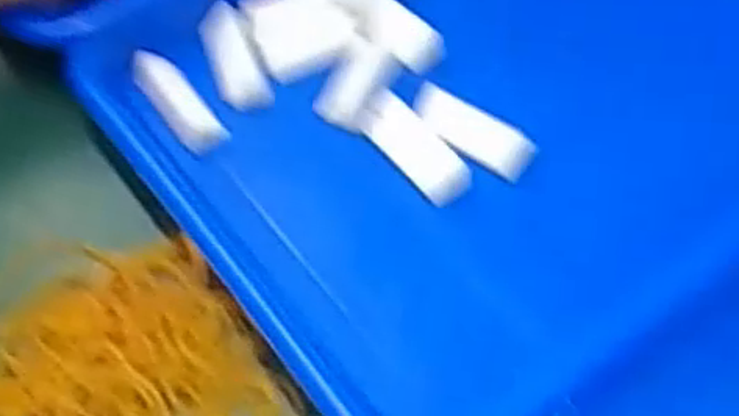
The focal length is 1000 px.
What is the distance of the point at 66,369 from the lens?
0.36 metres

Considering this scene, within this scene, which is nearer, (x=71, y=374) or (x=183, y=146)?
(x=71, y=374)

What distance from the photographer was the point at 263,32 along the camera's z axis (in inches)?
17.67

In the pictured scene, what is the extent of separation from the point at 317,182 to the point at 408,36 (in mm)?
84

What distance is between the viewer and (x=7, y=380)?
367mm

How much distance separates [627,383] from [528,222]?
3.02 inches

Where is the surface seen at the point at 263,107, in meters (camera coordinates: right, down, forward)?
(-0.047, -0.044, 0.440)

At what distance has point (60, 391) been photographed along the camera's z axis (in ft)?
1.19

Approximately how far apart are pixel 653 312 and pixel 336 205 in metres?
0.13

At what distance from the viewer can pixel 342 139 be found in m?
0.43

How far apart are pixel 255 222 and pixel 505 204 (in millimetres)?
104

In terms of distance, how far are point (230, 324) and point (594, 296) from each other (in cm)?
14.2

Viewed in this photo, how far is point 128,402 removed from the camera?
1.190 ft

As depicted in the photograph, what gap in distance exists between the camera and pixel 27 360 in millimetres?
368

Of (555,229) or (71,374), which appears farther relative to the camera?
(555,229)

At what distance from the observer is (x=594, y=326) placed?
388 millimetres

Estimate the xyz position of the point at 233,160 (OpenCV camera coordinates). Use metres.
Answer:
(-0.058, -0.020, 0.426)

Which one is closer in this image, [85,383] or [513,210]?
[85,383]

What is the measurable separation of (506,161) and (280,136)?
9.8 cm

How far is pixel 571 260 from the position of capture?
0.40 meters

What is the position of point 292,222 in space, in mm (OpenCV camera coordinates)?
(-32, 6, 412)
